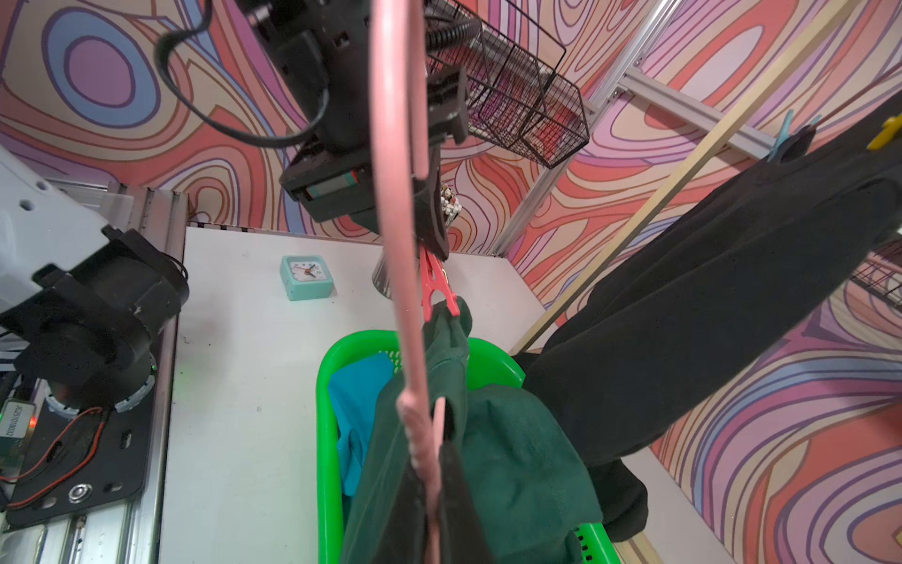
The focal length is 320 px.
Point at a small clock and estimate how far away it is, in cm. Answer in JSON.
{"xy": [308, 283], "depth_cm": 45.7}
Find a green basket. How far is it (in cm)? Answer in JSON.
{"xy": [493, 367], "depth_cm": 43.2}
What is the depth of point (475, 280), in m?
0.725
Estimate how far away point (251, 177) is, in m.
0.528
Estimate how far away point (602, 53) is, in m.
0.635
